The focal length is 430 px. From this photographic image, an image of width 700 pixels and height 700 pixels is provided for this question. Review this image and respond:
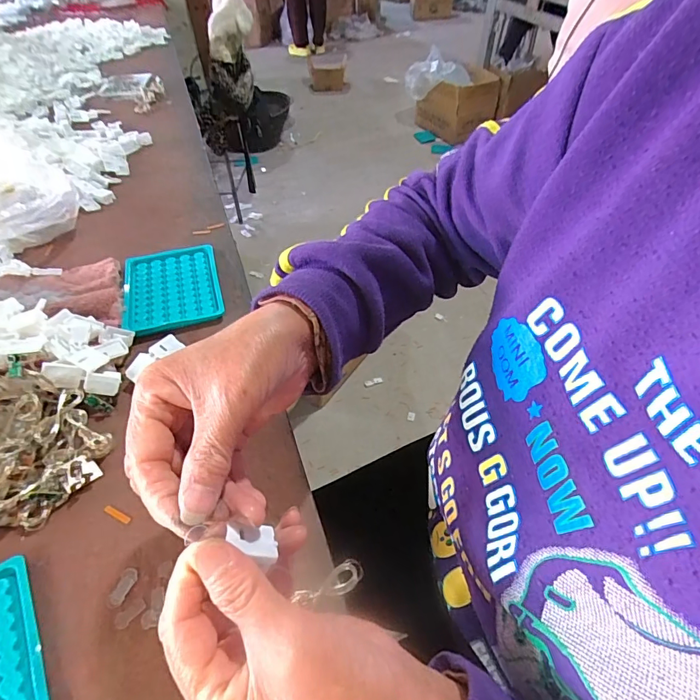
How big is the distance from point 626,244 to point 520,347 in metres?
0.071

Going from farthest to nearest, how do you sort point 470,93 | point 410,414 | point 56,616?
point 470,93 > point 410,414 > point 56,616

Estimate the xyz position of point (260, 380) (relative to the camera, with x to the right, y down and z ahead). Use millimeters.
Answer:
(-43, 15, 207)

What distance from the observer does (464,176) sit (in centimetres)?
30.2

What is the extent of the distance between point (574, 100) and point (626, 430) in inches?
6.48

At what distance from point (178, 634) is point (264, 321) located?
0.140 metres

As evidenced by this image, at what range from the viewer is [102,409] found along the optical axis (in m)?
0.356

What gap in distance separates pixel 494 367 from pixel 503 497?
7.4cm

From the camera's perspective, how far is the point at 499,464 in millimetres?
251

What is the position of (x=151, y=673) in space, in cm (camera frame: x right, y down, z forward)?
(-10.8, 17.7, 23.7)

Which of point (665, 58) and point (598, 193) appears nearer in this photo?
point (665, 58)

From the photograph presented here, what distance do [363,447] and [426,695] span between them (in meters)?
0.972

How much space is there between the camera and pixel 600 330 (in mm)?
200

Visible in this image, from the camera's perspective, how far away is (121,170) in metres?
0.668

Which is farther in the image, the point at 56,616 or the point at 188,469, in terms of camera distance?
the point at 56,616

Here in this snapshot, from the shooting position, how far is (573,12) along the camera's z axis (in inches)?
43.49

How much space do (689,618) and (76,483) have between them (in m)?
0.345

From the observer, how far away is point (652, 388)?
0.176m

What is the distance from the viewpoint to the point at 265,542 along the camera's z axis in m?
0.198

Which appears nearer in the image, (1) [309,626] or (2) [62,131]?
(1) [309,626]

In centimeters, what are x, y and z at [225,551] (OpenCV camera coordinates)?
(-5.1, 8.4, 17.9)

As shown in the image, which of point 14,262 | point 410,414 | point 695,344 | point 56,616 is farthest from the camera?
point 410,414

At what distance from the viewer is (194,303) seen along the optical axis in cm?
44.2
